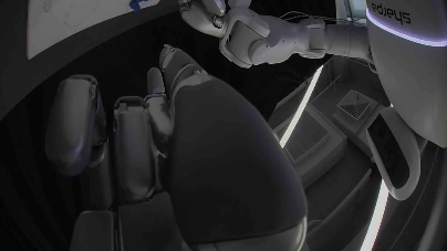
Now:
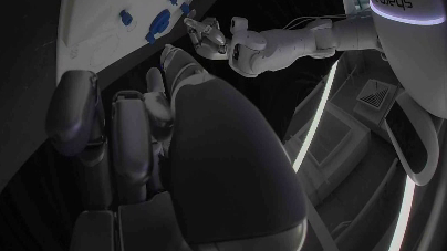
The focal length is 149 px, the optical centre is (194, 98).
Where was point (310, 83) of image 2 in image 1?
[293, 82]
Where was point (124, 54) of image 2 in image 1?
[105, 18]
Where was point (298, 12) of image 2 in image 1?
[290, 10]
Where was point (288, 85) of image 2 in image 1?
[271, 79]
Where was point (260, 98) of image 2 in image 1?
[243, 88]
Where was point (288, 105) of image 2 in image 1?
[269, 99]
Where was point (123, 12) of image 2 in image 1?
out of view
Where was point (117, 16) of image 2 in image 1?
out of view
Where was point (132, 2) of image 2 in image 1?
out of view
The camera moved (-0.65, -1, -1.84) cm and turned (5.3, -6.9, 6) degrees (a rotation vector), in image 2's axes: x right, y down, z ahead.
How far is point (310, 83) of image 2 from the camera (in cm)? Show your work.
Match in image 1: (293, 82)
Lens distortion: too large to triangulate
Depth by eye ≈ 112.5 cm
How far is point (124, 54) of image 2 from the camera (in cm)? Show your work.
Match in image 1: (105, 18)
Lens distortion: too large to triangulate
Depth by eye ≈ 31.6 cm
